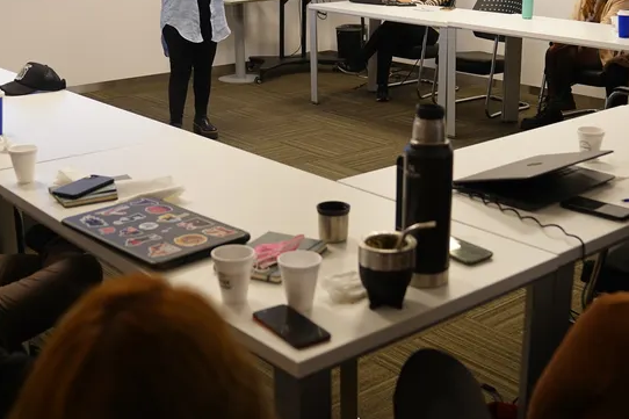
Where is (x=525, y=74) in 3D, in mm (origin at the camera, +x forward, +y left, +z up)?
(6857, -1632, 1043)

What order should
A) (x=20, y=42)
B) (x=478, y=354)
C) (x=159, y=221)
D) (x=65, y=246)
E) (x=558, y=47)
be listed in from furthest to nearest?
(x=20, y=42) → (x=558, y=47) → (x=478, y=354) → (x=65, y=246) → (x=159, y=221)

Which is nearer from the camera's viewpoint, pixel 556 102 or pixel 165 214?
pixel 165 214

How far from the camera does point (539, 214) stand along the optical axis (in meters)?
2.06

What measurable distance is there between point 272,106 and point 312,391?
16.2 feet

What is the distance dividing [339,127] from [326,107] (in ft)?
2.03

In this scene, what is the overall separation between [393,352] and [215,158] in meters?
0.86

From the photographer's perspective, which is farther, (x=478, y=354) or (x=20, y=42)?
(x=20, y=42)

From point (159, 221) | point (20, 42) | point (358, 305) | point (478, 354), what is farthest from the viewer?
point (20, 42)

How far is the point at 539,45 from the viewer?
6.63m

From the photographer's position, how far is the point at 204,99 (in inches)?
212

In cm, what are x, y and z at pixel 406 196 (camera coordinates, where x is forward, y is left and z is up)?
(164, -17, 2)

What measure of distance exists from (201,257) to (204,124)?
12.0 feet

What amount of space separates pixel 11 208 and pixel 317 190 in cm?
89

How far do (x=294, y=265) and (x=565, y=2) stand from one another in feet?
17.6

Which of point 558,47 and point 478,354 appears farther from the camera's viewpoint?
point 558,47

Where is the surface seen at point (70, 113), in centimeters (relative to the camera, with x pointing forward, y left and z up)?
(313, 86, 34)

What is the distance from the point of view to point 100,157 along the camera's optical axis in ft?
8.44

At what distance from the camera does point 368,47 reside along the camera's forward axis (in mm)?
6496

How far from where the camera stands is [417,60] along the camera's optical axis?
745 centimetres

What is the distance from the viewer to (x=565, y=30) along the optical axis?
5.00 meters

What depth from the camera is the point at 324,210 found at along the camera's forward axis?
1.90 meters

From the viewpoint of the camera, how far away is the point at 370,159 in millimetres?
4895
